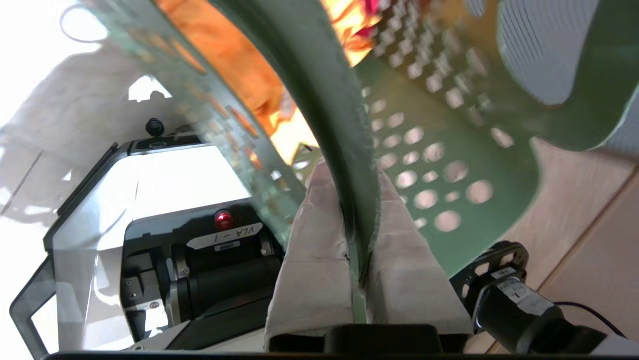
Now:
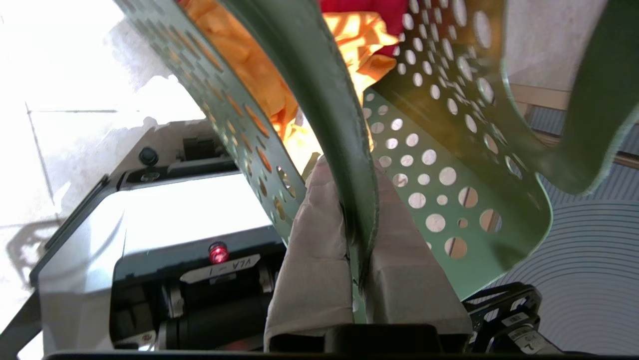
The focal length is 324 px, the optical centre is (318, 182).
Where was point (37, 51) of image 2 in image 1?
out of view
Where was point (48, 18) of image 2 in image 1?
out of view
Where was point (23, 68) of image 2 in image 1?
out of view
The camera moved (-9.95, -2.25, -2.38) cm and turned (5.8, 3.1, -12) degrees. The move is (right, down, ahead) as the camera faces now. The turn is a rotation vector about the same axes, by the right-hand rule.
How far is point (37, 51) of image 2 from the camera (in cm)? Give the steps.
In image 1: out of view, so can't triangulate
Depth ≈ 52.0 cm
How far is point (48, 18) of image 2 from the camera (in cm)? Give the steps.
In image 1: out of view, so can't triangulate
Depth ≈ 51.4 cm
